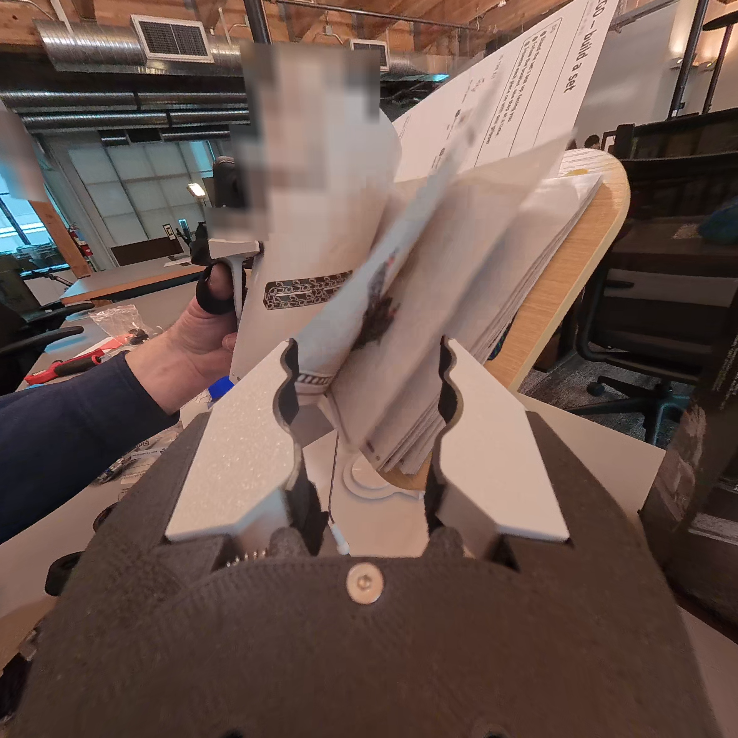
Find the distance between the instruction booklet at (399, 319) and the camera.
Approx. 18.8 cm.
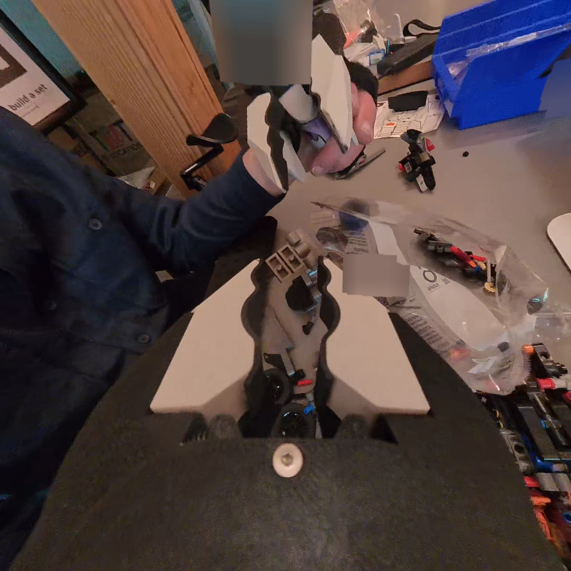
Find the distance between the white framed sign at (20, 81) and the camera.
Approx. 54.7 cm.
